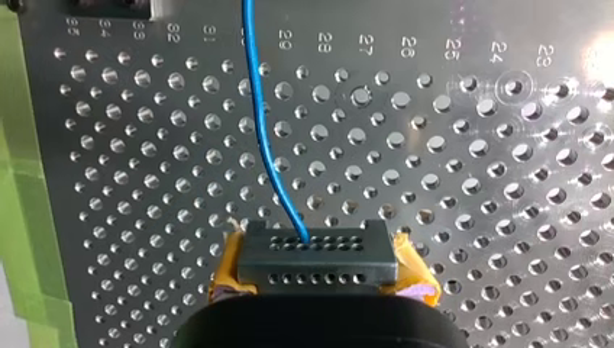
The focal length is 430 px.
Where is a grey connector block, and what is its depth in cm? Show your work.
Location: (343, 264)
Endpoints: (239, 257), (394, 257)
Size in the image = 394 − 239 = 155 px
Physical size ≈ 4.0 cm
Distance from the camera = focal length × physical size / size in the image = 430 × 4.0 / 155 = 11.1 cm
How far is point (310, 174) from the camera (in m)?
0.238
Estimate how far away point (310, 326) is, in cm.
7.5
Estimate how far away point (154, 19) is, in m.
0.226
